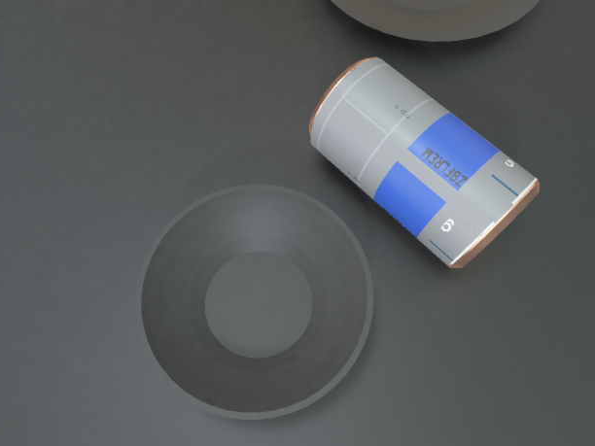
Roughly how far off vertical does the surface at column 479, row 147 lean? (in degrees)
Approx. 66 degrees.
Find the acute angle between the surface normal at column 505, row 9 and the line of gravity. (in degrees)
Approx. 13 degrees.
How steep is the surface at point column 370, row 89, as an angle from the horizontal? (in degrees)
Approx. 5 degrees.
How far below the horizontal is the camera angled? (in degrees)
Approx. 69 degrees.
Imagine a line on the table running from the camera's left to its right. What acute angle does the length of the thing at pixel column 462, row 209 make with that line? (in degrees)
Approx. 46 degrees.
